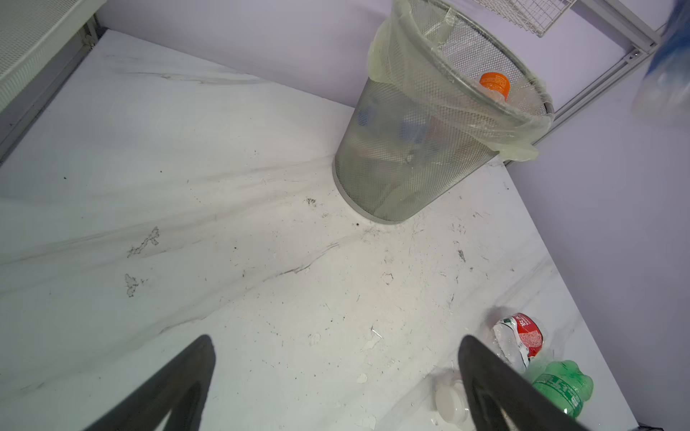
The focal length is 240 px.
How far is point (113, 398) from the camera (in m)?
0.250
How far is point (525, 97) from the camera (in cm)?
37.5
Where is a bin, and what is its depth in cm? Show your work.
Position in the image: (410, 160)
Edges: (363, 89), (510, 160)
Apparent size = sqrt((510 - 363)^2 + (160 - 89)^2) = 163 px
Real size ≈ 22.5 cm
Depth = focal length * real size / apparent size = 240 * 22.5 / 163 = 33.1 cm
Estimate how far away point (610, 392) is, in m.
0.516
